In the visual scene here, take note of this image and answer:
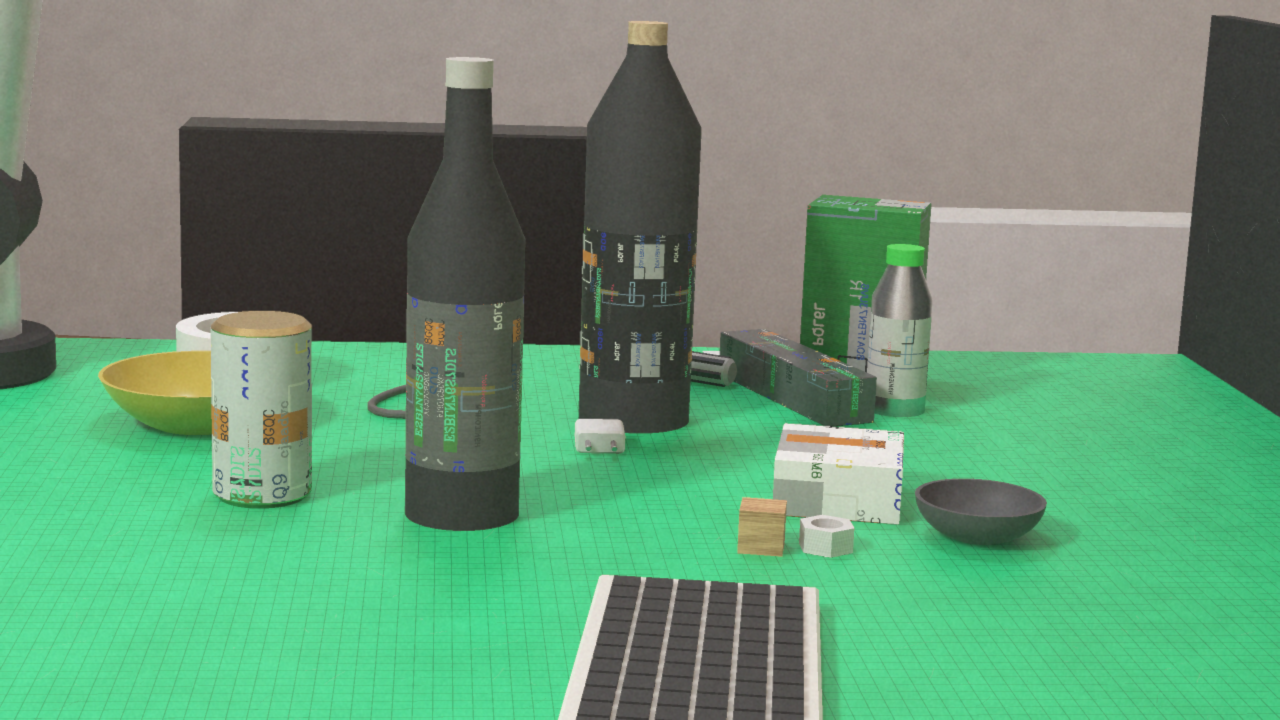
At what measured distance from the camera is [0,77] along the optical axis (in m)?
1.583

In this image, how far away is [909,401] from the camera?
5.373ft

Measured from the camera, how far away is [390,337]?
301.9cm

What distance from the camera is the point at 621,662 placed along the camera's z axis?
1056mm

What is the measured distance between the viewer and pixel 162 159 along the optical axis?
4515 millimetres

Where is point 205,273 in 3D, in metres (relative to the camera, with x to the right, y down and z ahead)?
(-0.639, -0.127, 2.971)

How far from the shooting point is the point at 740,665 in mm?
1058

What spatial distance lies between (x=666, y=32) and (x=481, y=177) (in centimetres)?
30.6

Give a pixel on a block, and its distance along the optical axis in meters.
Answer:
(762, 526), 1.283 meters

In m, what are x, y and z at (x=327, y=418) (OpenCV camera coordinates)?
(-0.243, 0.045, 1.571)

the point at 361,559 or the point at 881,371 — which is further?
the point at 881,371

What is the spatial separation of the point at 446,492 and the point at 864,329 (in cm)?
52.3

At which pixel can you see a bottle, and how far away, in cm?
(640, 243), 152.7 cm

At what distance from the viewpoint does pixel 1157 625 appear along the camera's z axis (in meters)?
1.188

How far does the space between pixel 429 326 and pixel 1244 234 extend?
0.820 meters

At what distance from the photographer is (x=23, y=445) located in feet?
4.815

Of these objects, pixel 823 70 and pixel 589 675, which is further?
pixel 823 70

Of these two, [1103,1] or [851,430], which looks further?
[1103,1]

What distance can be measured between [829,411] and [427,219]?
44.3cm
